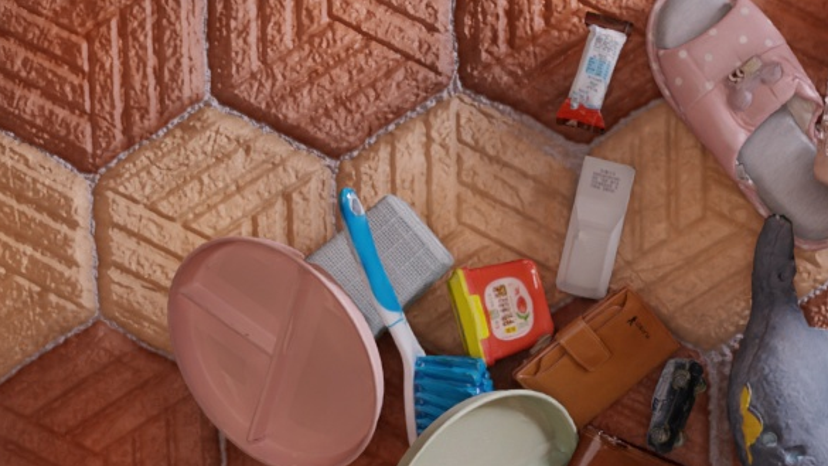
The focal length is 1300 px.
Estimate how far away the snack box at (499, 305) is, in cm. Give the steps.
Edge pixels: (467, 267), (492, 364)
Actual span ≈ 9.0 cm
Span in pixels = √((492 - 467)² + (364 - 267)²) = 100 px
Depth = focal length · actual span / span in pixels = 1300 · 9.0 / 100 = 117.0 cm
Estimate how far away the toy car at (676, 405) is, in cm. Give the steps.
Edge pixels: (693, 358), (652, 450)
Actual span ≈ 9.2 cm
Span in pixels = √((693 - 652)² + (450 - 358)²) = 101 px
Depth = focal length · actual span / span in pixels = 1300 · 9.2 / 101 = 118.4 cm
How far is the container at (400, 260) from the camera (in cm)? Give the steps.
Edge pixels: (345, 293), (425, 223)
Actual span ≈ 9.5 cm
Span in pixels = √((425 - 345)² + (293 - 223)²) = 106 px
Depth = focal length · actual span / span in pixels = 1300 · 9.5 / 106 = 116.5 cm
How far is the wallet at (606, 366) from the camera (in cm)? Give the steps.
Edge pixels: (524, 388), (640, 295)
Actual span ≈ 13.2 cm
Span in pixels = √((640 - 524)² + (388 - 295)²) = 149 px
Depth = focal length · actual span / span in pixels = 1300 · 13.2 / 149 = 115.2 cm
